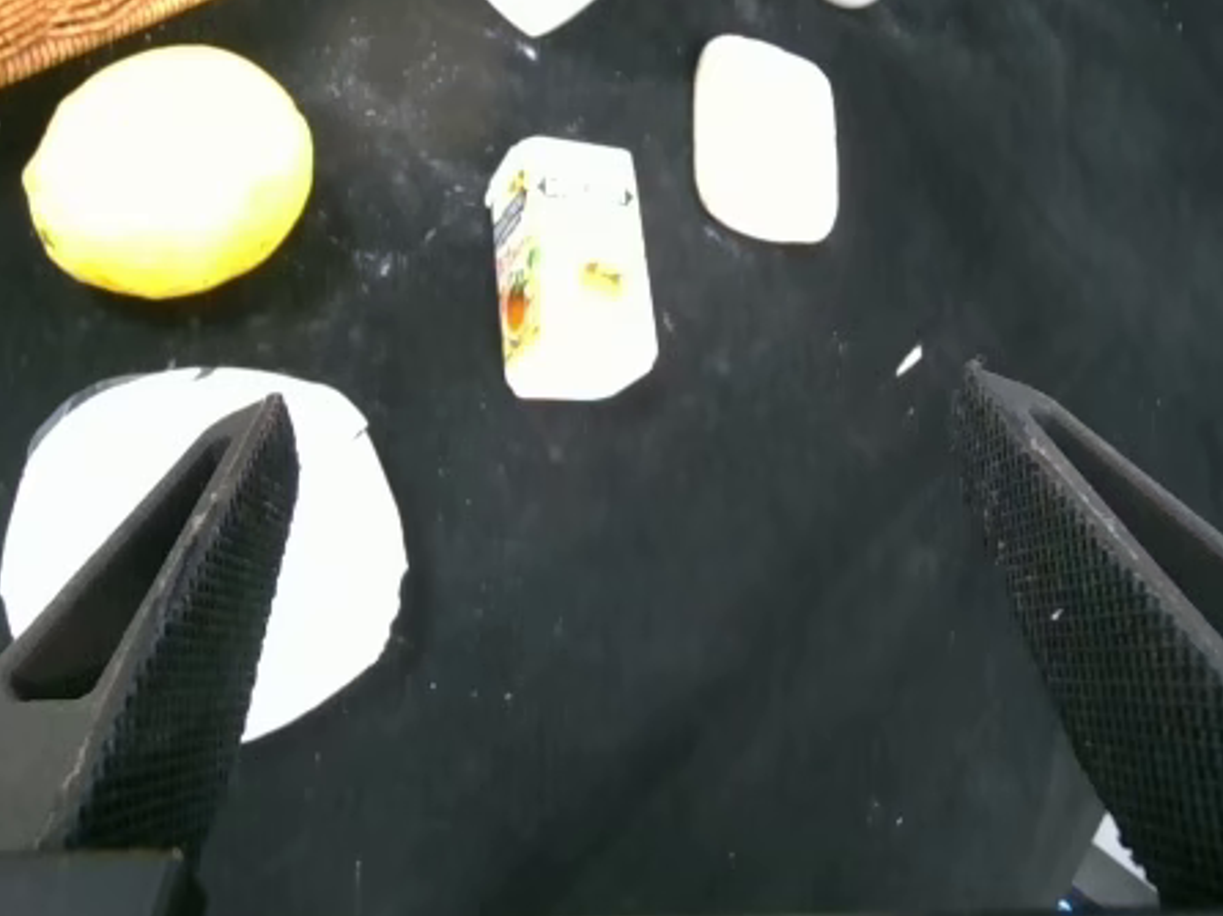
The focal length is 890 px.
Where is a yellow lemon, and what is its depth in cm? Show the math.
Location: (168, 171)
Endpoints: (40, 237), (295, 110)
Size in the image = √((295 - 40)² + (237 - 110)²) = 285 px
Physical size ≈ 7.7 cm
Depth = focal length × physical size / size in the image = 890 × 7.7 / 285 = 24.0 cm
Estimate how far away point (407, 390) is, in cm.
29.7
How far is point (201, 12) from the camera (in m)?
0.306
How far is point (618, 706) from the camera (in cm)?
29.4
